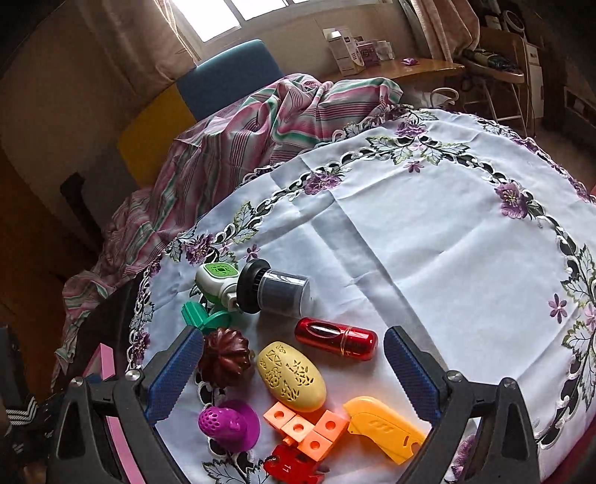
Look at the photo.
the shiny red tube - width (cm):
2.5
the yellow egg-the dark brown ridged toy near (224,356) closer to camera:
yellow egg
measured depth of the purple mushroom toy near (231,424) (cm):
15.5
